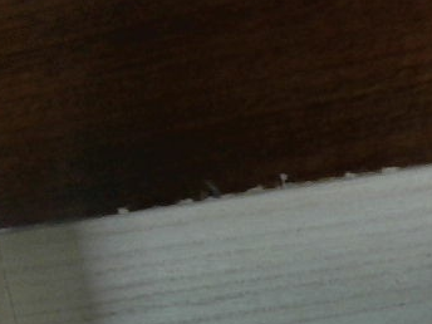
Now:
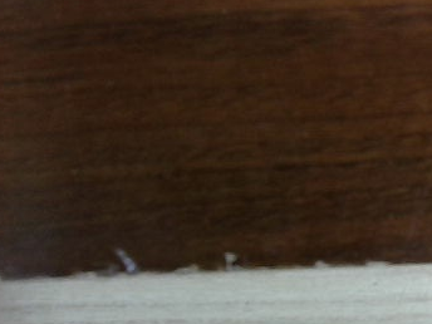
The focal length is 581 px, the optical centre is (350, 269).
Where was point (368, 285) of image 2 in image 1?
[395, 204]
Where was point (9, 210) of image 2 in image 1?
[127, 161]
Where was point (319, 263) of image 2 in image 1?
[348, 173]
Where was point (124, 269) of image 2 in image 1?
[211, 194]
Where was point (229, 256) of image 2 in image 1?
[283, 176]
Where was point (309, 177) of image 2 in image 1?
[333, 110]
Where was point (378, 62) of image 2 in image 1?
[374, 17]
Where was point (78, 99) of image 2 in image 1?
[163, 76]
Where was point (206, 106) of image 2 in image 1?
[253, 68]
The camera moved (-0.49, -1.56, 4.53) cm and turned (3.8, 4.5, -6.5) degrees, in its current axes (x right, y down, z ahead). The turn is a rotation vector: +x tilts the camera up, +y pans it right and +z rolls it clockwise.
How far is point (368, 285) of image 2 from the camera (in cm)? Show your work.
Match in image 1: (395, 204)
Lens distortion: small
Corrected for the turn = (395, 204) rotated by (-3.8, -4.5, 6.5) degrees = (354, 246)
Parallax in y = 246 − 285 = -39 px
Pixels from centre = 246 − 269 = -23 px
Depth = (focal length × move down − pixels from centre × move ahead) / parallax = (581 × (-1.56) − (-23) × 4.53) / (-39) = (-906.36 − (-104.19)) / (-39) = -802.17 / (-39) = 20.6 cm
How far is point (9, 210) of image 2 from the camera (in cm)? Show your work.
Match in image 1: (127, 161)
Lens distortion: small
Corrected for the turn = (127, 161) rotated by (-3.8, -4.5, 6.5) degrees = (88, 170)
Parallax in x = 88 − 9 = 79 px
Pixels from centre = 88 − 350 = -262 px
Depth = (focal length × move right − pixels from centre × move ahead) / parallax = (581 × (-0.49) − (-262) × 4.53) / 79 = (-284.69 − (-1186.86)) / 79 = 902.17 / 79 = 11.4 cm
